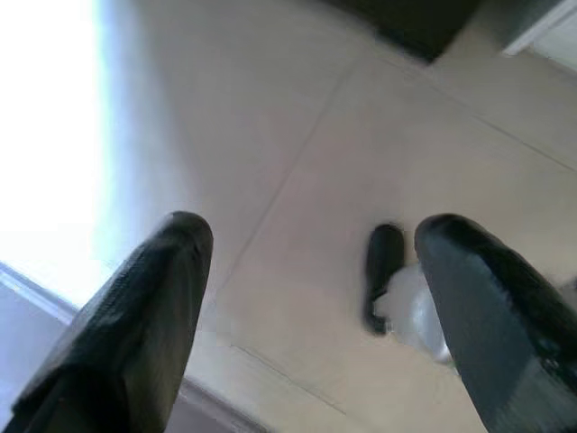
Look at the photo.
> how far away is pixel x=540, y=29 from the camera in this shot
56.3 cm
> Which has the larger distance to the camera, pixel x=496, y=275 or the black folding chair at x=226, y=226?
not visible
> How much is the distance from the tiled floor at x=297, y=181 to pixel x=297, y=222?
7.2 cm
